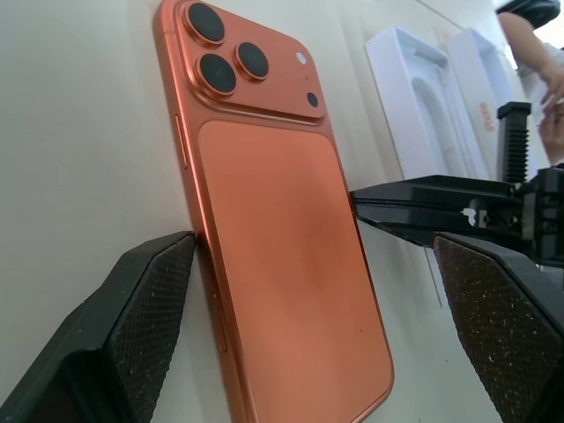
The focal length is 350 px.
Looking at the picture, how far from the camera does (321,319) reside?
0.386 feet

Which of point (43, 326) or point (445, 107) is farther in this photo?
point (445, 107)

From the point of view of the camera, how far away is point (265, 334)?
0.331 ft

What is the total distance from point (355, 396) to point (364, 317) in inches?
1.13

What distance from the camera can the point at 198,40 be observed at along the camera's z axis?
0.112 meters

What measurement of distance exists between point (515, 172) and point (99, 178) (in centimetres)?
21.1

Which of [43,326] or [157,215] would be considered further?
[157,215]

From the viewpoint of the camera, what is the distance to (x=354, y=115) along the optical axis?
0.196 metres

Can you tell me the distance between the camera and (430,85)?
0.268 meters

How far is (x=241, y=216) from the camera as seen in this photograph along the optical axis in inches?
4.16

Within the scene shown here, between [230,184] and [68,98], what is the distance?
0.161 feet

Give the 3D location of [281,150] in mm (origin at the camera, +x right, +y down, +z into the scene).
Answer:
(0, -22, 125)

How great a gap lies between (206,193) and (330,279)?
0.056 m

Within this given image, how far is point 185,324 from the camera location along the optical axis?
0.311 ft

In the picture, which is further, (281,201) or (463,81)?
(463,81)

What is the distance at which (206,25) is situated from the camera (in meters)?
0.115

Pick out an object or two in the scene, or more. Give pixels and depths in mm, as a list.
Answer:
- phone (282, 265): 111 mm

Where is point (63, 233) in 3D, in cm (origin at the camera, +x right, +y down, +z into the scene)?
(-5.2, 0.5, 8.2)
